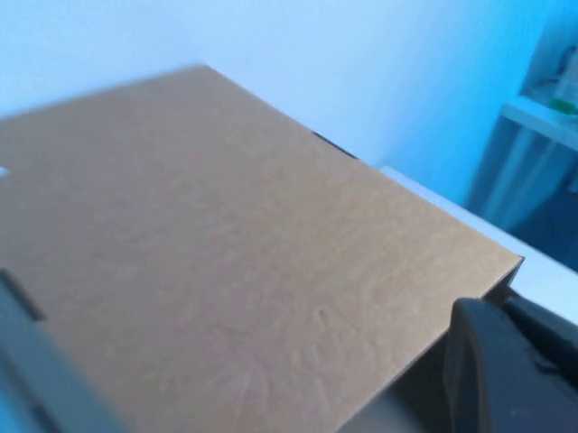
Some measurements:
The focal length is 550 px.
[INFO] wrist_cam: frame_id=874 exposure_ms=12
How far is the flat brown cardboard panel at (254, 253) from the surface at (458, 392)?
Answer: 29.1 centimetres
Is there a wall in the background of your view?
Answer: Yes, a pale bluish one.
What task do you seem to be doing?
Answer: Possibly handling a cardboard box or panel.
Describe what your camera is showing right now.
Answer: A large, flat brown cardboard surface fills most of the view, with a pale bluish wall behind it, part of a shelf at the right, and dark gripper parts at the lower edges.
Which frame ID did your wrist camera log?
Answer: The logged frame ID is 874.
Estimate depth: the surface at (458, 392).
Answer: 10.8 centimetres
